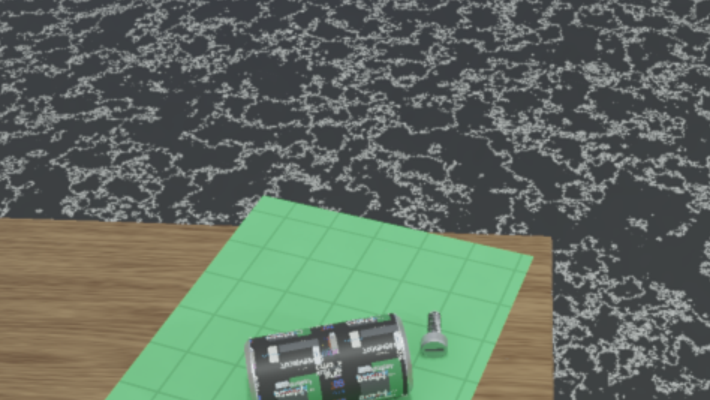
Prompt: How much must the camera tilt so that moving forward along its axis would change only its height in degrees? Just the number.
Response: 51

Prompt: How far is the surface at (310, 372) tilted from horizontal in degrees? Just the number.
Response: 44

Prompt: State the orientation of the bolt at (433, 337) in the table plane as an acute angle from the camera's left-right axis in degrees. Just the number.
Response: 87

